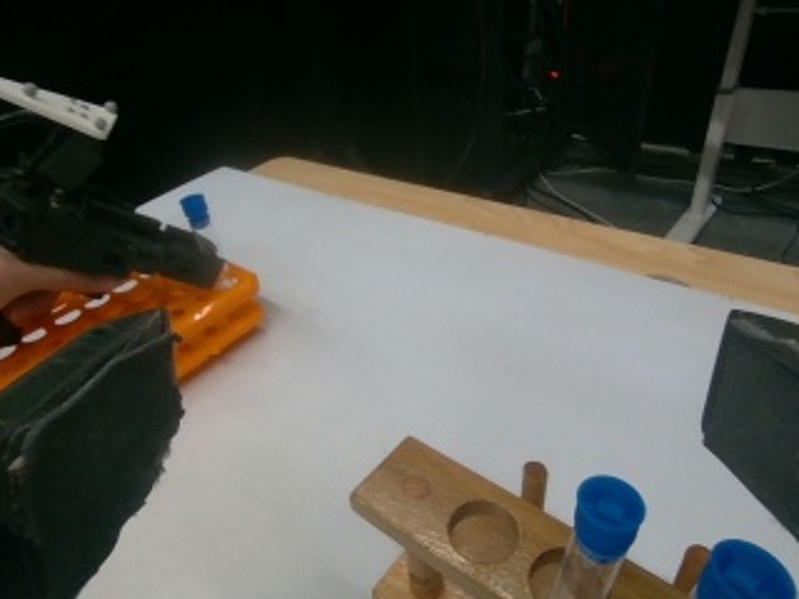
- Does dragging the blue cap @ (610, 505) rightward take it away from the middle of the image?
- Yes
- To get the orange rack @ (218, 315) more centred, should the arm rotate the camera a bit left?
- Yes
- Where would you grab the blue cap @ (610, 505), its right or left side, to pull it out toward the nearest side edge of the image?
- Right
